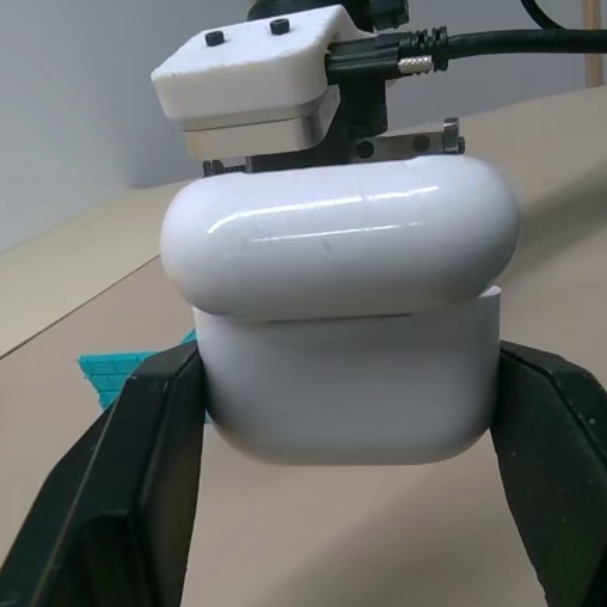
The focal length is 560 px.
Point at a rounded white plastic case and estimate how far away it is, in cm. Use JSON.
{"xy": [336, 283], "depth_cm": 7.2}
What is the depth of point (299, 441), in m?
0.087
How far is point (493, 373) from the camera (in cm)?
8.5
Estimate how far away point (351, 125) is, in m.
0.168
